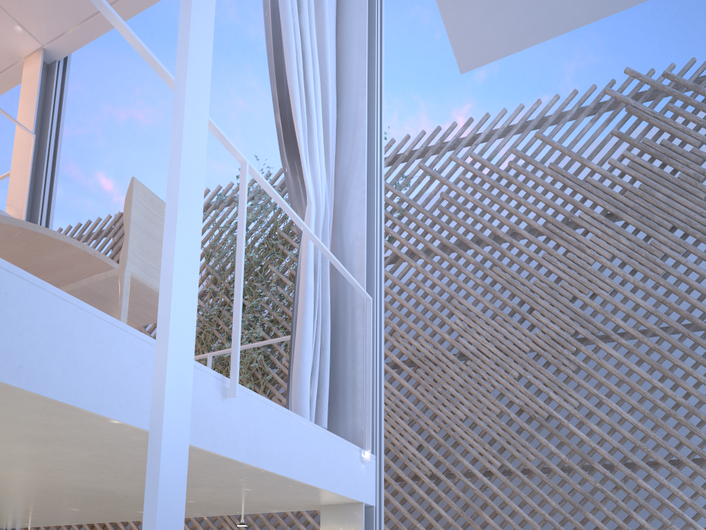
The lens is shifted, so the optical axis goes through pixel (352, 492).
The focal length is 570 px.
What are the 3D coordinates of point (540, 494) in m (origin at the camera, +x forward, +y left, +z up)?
(3.27, -1.08, -0.01)

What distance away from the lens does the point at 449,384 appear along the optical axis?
3.57m

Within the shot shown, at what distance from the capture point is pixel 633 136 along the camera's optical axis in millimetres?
4515

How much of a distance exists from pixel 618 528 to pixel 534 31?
8.99 feet

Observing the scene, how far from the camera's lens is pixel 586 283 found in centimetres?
338

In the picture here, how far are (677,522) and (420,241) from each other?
2625 mm

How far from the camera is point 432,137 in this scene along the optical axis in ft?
13.0

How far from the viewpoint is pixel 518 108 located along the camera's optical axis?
149 inches

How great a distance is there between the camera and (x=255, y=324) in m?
4.15

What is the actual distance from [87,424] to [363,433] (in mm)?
953

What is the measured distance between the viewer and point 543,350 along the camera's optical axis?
11.2 ft

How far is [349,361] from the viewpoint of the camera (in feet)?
5.96

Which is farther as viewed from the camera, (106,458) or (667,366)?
(667,366)

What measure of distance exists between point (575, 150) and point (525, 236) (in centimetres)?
186

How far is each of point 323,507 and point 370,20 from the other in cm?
183

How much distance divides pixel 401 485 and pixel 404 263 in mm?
2659

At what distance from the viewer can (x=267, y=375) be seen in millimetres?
4063

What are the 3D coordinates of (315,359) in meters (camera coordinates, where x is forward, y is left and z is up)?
(1.74, 0.11, 0.41)

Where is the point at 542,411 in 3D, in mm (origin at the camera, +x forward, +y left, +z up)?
(3342, -1119, 481)

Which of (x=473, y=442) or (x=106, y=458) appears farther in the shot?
(x=473, y=442)

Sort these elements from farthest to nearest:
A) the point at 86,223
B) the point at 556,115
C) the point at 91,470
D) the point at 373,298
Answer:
the point at 86,223
the point at 556,115
the point at 373,298
the point at 91,470

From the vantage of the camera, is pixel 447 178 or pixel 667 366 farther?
pixel 667 366

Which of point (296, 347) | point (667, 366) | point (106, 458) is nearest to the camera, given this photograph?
point (106, 458)
